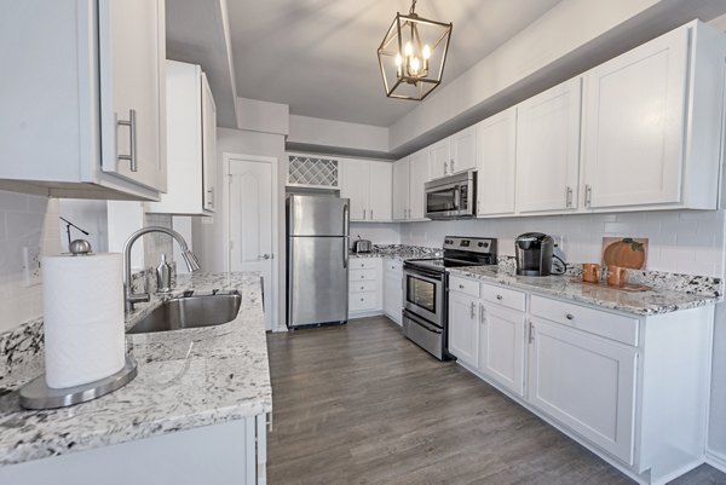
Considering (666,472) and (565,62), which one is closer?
(666,472)

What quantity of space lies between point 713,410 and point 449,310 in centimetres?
165

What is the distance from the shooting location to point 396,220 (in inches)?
184

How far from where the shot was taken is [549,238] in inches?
94.4

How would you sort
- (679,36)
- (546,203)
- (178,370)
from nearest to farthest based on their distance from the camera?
(178,370) → (679,36) → (546,203)

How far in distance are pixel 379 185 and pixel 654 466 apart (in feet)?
12.7

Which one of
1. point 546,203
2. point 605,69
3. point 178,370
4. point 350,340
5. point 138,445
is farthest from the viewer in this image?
point 350,340

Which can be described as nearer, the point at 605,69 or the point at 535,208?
the point at 605,69

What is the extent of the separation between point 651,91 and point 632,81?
13 cm

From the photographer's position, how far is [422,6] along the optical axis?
2.12 m

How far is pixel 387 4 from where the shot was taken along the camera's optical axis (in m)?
2.11

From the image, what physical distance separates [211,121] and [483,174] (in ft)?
7.50

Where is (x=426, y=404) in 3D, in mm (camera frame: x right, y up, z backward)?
(455, -1162, -2264)

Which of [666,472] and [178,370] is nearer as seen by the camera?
[178,370]

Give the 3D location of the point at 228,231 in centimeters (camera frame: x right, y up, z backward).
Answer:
(-156, 13, -365)

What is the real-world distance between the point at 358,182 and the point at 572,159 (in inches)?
114

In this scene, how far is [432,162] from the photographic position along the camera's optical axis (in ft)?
12.2

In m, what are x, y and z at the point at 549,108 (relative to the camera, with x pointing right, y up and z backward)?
(1.34, 0.96, -2.26)

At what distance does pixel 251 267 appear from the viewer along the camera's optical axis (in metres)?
3.76

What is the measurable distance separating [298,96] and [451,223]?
234cm

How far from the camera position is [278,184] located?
12.6 feet

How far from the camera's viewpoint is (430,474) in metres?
1.63

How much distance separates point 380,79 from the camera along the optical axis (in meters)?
3.15
